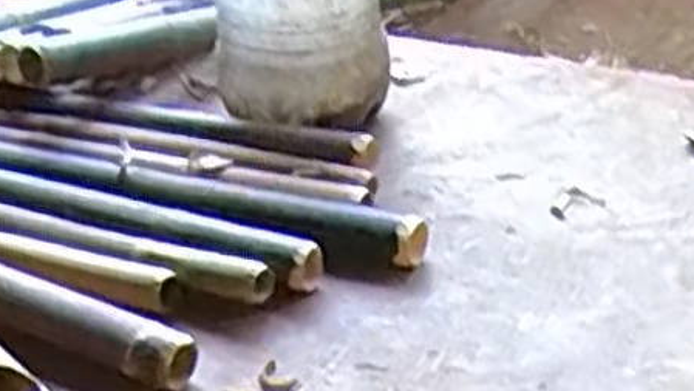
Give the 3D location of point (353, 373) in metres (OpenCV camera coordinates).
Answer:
(0.006, 0.172, 1.143)

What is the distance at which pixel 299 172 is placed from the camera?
55.30 inches

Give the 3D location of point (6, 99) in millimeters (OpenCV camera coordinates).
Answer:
(-441, -124, 1525)

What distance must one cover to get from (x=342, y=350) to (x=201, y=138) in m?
0.421

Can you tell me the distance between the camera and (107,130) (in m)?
1.496

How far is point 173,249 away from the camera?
4.105 ft

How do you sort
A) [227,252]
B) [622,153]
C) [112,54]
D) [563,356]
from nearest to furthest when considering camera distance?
[563,356], [227,252], [622,153], [112,54]

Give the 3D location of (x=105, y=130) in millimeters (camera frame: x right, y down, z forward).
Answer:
(-306, -83, 1494)

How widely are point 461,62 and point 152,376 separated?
2.560 feet

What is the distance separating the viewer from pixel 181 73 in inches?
68.80

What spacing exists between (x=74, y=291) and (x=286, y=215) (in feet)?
0.796

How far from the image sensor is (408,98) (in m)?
1.646

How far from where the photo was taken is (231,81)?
1501 millimetres

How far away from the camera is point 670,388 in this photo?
1069mm

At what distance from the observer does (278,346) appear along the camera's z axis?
117.3 cm

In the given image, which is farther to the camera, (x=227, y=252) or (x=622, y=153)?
(x=622, y=153)

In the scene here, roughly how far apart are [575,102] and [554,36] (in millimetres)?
728

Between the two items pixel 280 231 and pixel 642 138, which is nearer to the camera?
pixel 280 231

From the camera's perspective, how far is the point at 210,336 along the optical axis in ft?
3.865

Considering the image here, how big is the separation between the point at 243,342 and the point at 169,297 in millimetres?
97

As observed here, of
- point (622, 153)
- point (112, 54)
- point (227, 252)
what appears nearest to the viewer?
point (227, 252)

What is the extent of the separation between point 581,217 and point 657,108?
0.278 m

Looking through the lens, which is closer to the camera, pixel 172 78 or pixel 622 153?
pixel 622 153
